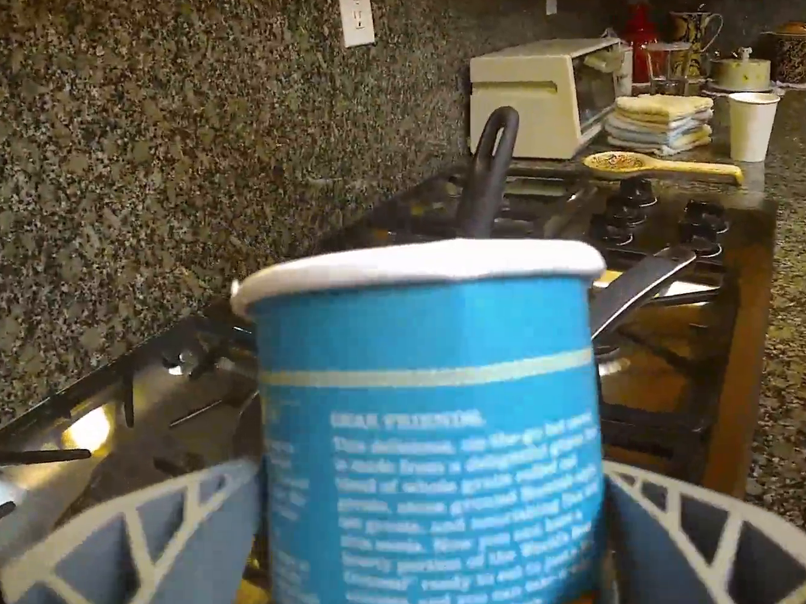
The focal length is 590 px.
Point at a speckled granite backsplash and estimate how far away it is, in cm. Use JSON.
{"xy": [61, 101], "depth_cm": 48.5}
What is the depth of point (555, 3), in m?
1.439
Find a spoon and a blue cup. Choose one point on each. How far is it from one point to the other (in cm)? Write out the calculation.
Spoon: pixel (687, 167), depth: about 89.6 cm
Blue cup: pixel (427, 376), depth: about 8.6 cm
Offset across the image: about 45.7 cm
Depth offset = 89.6 - 8.6 = 81.0 cm
Straight-line distance = sqrt(offset across the image^2 + depth offset^2) = sqrt(45.7^2 + 81.0^2) = 93.0 cm
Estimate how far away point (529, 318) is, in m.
0.091
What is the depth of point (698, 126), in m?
1.070
